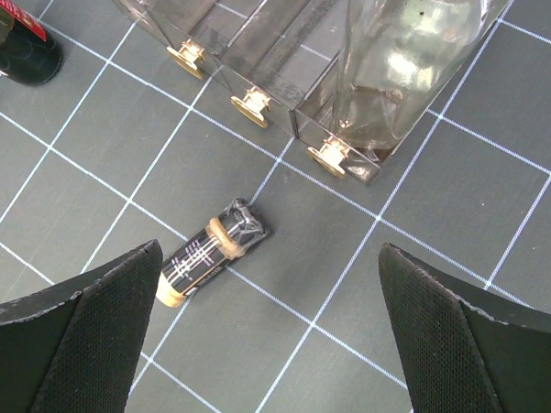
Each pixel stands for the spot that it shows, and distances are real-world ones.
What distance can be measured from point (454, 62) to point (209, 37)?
277mm

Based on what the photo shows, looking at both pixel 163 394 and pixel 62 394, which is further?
pixel 163 394

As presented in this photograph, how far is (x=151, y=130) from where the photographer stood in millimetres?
356

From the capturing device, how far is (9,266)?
35.4cm

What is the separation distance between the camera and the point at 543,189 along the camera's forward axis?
30.1 centimetres

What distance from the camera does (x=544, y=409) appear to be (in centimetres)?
6.2

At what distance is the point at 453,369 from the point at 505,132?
0.294 metres

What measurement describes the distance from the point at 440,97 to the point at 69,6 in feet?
1.316

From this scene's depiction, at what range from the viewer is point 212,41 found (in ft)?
1.185

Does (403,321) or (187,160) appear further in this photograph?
(187,160)

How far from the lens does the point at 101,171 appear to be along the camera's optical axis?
1.169 ft

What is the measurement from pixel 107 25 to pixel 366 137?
311 mm

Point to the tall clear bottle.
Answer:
(421, 61)

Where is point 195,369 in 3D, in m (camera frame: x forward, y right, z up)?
(0.316, -0.071, -0.144)

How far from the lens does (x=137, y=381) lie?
0.321 metres

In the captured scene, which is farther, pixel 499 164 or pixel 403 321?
pixel 499 164

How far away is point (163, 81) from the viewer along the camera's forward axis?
36.3cm

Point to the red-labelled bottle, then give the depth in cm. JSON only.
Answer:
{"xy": [13, 34], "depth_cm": 32.4}

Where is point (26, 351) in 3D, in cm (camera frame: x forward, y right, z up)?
(6.9, -4.8, -2.8)
